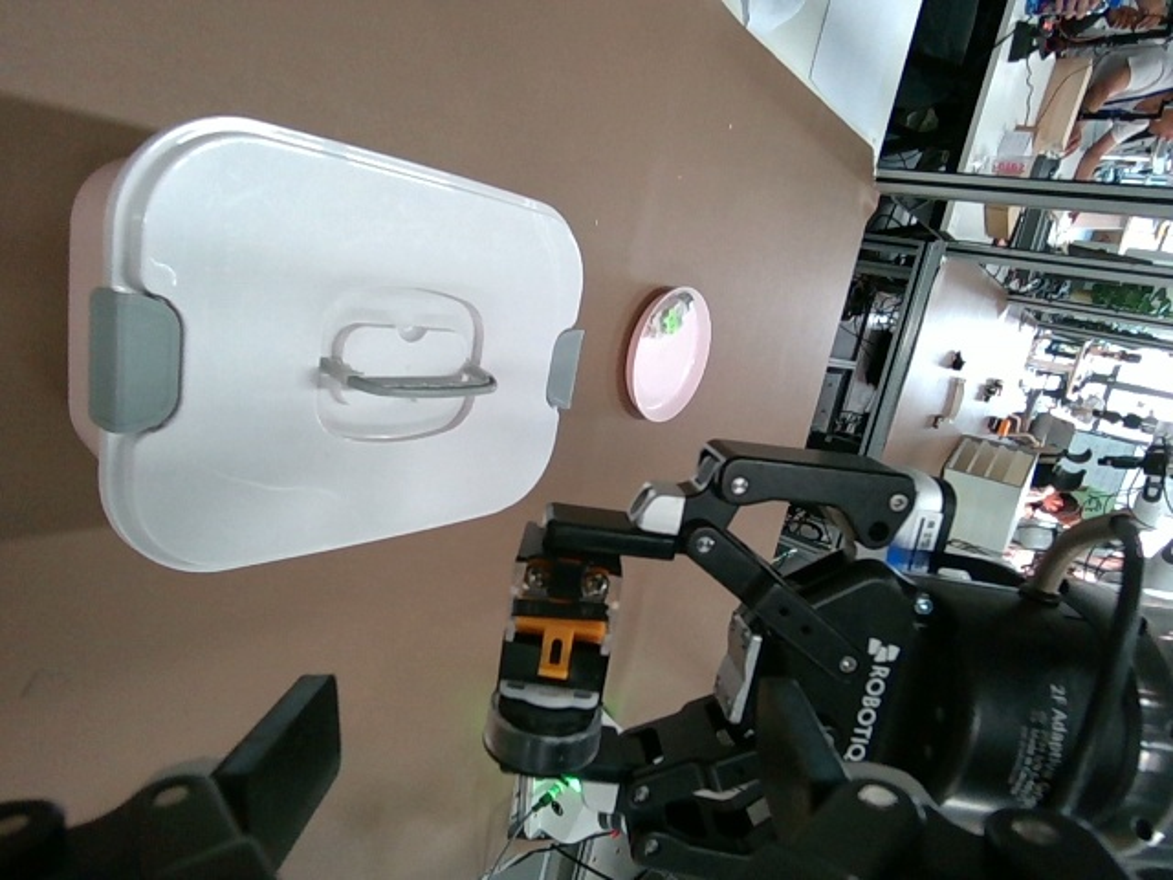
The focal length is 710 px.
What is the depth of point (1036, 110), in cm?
228.2
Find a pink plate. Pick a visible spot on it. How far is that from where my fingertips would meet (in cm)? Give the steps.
Where the fingertips would meet: at (547, 716), depth ~ 16.4 cm
Pink plate: at (673, 330), depth ~ 93.7 cm
Ahead = object depth - fingertip depth = 93.7 - 16.4 = 77.3 cm
Right of the fingertips ~ 11.7 cm
Down from the fingertips ~ -21.6 cm
Distance = sqrt(ahead**2 + right**2 + down**2) = sqrt(77.3**2 + 11.7**2 + (-21.6)**2) = 81.1 cm
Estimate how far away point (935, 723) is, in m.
0.200
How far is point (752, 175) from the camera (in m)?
1.015
